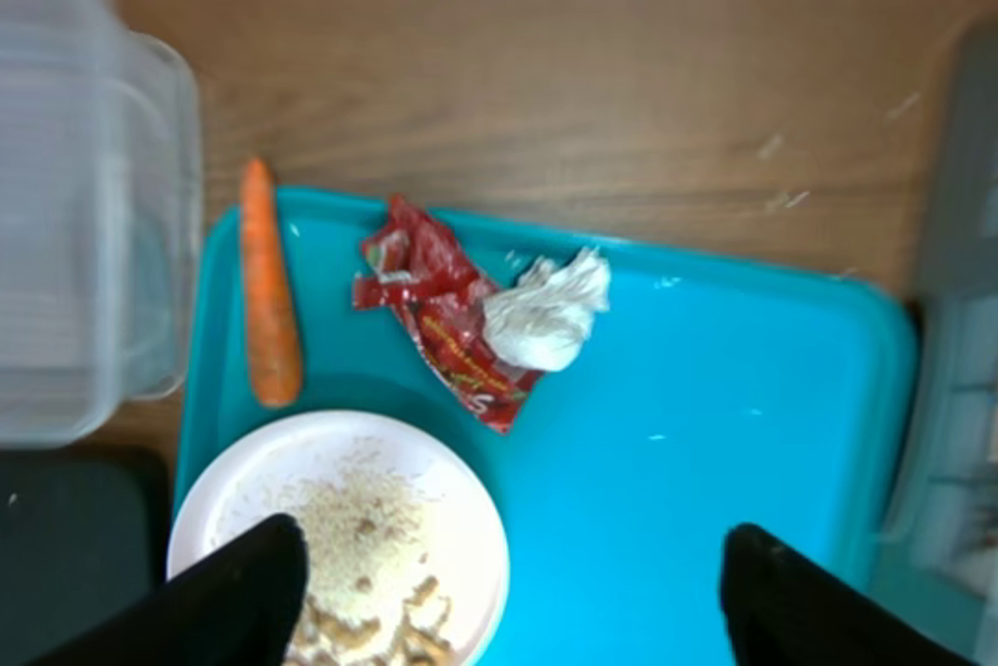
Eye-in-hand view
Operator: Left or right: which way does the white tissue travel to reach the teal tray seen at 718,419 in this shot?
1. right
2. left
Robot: 1.
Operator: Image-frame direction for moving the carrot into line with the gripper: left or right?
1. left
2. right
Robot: 2.
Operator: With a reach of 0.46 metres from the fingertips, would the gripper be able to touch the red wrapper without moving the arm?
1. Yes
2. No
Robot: 1.
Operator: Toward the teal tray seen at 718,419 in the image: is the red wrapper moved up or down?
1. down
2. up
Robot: 1.
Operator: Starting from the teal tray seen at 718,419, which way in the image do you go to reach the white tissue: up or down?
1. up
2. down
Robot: 1.
